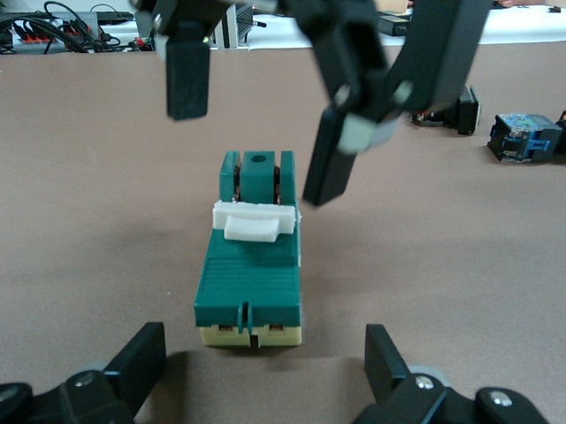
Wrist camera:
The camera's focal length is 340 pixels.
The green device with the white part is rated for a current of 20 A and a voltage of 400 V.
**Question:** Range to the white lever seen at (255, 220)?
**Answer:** 157 mm.

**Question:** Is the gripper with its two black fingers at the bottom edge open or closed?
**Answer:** The gripper is open, with its fingers spread apart.

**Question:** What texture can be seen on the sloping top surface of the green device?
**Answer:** It has fine raised ridges running across it.

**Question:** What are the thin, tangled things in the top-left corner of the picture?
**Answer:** Black cables

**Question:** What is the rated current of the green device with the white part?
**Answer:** 20 A

